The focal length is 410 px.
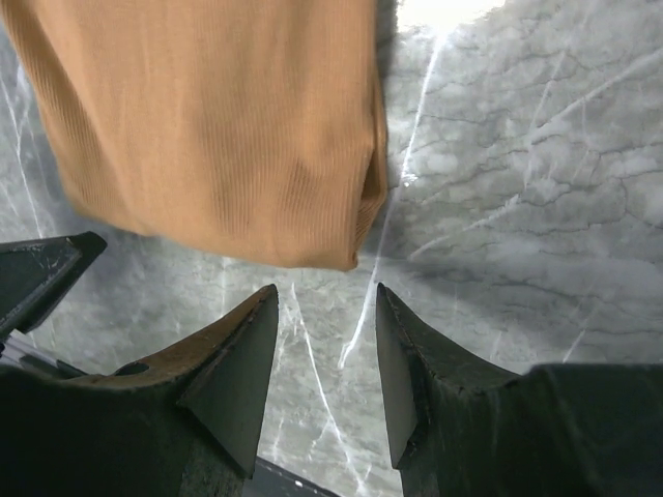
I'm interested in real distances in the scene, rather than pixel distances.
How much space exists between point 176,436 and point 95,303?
1.041ft

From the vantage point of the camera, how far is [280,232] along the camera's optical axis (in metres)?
0.152

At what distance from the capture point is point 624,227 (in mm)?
116

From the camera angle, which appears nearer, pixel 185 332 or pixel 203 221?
pixel 203 221

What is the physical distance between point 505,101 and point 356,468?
0.672 ft

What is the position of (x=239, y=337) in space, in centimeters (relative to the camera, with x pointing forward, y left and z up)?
(9.7, 2.4, -2.2)

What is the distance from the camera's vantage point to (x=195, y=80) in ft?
0.475

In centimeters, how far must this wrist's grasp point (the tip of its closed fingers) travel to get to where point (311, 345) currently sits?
6.7

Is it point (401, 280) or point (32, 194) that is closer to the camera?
point (401, 280)

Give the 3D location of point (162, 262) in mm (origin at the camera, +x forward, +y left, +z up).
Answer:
(250, 109, -10)

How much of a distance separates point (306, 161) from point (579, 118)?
8.5cm

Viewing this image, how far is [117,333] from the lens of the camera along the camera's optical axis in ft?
1.071

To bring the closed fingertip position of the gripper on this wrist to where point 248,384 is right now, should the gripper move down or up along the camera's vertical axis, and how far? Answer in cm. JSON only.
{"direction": "down", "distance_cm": 1.7}

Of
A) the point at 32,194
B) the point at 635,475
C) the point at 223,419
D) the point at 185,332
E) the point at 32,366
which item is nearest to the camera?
the point at 635,475

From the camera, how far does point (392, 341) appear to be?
102 millimetres

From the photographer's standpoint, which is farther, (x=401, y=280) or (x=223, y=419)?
(x=401, y=280)

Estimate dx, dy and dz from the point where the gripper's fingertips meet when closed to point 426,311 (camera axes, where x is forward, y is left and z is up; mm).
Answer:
(13, -40, -7)

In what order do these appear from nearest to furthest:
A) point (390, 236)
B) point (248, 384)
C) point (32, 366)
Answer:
point (248, 384) → point (390, 236) → point (32, 366)

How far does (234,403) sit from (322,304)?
102mm

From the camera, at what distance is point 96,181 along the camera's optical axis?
213 mm

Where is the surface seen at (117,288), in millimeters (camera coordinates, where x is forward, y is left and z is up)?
(295, 162, -31)

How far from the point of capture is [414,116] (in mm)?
135

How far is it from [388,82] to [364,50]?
0.015 meters

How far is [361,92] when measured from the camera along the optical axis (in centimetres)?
13.0

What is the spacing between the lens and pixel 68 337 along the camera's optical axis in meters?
0.390

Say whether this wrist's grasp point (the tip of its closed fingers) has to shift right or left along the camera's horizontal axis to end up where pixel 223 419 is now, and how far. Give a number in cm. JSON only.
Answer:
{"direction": "left", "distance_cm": 1.9}

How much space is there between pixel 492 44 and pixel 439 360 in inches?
3.57
